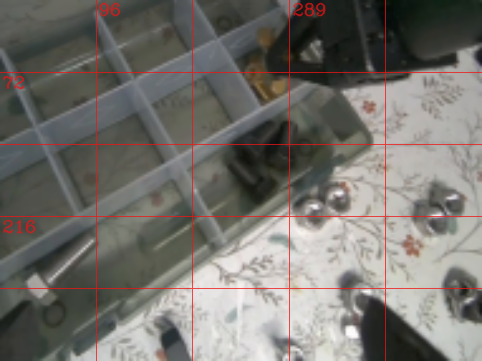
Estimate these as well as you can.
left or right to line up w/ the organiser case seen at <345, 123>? Confirmed: right.
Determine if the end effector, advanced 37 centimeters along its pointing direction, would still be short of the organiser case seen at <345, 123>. nope
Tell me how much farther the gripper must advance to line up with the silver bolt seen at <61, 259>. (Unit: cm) 10.8 centimeters.
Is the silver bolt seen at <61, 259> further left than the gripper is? yep
